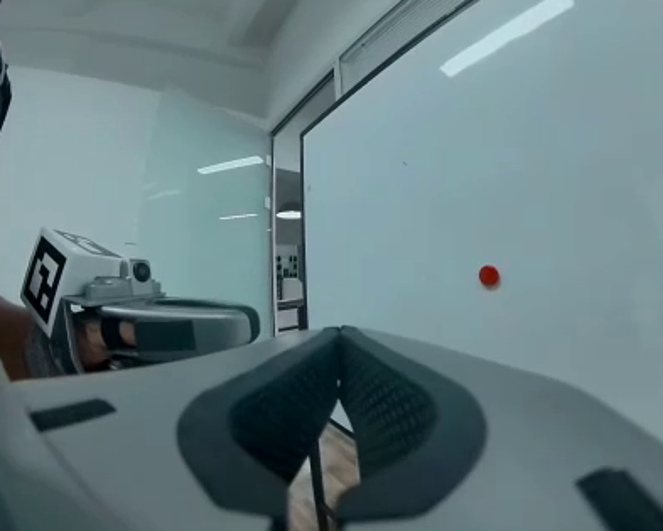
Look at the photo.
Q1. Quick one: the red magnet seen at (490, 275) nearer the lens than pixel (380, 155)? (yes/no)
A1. yes

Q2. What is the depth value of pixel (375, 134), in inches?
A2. 20.5 inches

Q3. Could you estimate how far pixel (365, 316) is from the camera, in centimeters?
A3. 59.2 centimeters

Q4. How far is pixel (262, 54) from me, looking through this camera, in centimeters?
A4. 198.0 centimeters

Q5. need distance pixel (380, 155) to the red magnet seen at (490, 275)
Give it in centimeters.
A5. 33.2 centimeters

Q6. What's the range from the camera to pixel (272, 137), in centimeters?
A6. 187.6 centimeters

